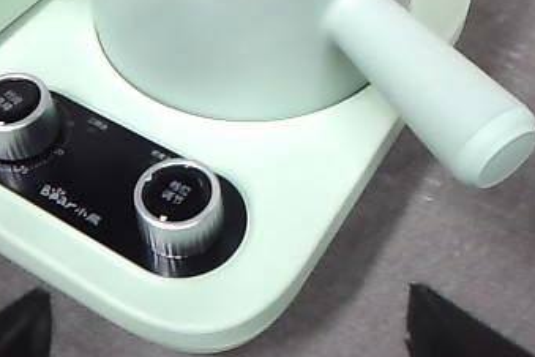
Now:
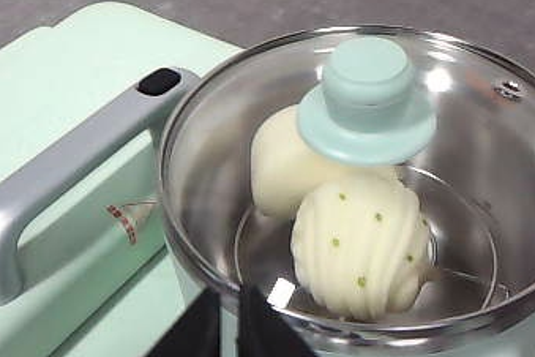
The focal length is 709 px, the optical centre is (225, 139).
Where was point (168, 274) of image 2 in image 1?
out of view
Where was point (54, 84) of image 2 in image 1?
out of view
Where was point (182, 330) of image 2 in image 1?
on the gripper
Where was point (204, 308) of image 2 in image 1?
on the gripper
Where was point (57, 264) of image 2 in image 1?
out of view
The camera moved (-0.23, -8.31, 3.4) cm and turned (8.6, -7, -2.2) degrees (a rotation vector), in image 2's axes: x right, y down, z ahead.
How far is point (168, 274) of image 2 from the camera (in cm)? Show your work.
Same point in image 1: out of view, so can't triangulate
Depth by eye ≈ 34.1 cm
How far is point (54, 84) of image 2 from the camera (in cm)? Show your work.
Same point in image 1: out of view, so can't triangulate
Depth by eye ≈ 41.1 cm
